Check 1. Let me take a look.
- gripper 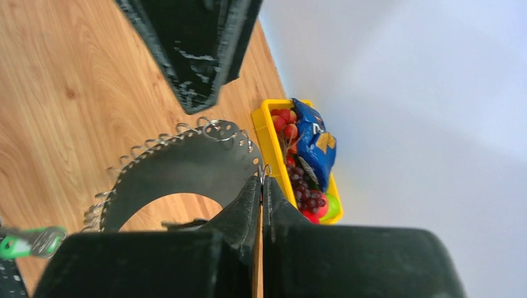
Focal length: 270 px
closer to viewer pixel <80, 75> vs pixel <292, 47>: pixel <80, 75>
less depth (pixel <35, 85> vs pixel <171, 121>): pixel <35, 85>
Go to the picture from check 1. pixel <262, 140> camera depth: 675 mm
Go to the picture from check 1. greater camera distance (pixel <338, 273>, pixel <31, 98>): pixel <31, 98>
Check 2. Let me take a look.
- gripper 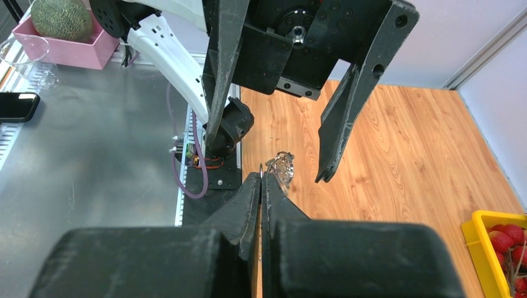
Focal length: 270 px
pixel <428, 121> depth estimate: 768 mm
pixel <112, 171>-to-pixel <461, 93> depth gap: 321 mm
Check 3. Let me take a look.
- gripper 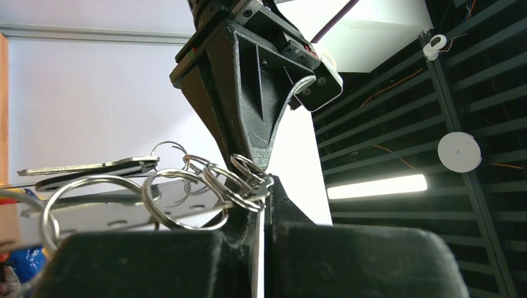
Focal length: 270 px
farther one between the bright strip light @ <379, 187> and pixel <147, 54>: the bright strip light @ <379, 187>
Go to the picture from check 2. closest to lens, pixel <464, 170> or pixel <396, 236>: pixel <396, 236>
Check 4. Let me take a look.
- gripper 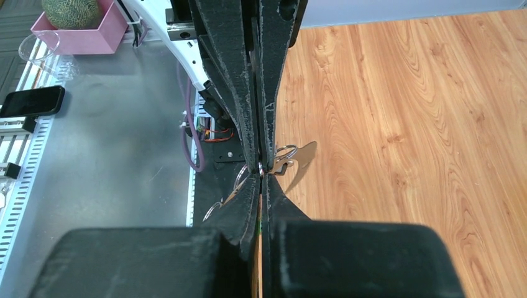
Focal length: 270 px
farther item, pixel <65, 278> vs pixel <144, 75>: pixel <144, 75>
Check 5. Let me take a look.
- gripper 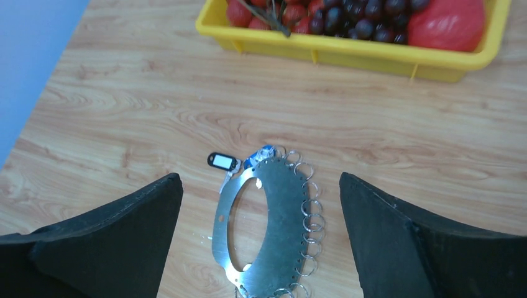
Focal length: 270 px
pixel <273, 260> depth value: 311 mm
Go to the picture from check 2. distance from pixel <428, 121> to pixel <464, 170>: 160 mm
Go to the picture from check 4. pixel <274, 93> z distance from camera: 124 mm
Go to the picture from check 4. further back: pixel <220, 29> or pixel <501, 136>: pixel <501, 136>
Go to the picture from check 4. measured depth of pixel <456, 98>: 559 mm
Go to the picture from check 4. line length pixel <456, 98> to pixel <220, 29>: 627 mm
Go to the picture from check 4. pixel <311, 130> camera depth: 557 mm
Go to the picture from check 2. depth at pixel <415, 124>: 755 mm
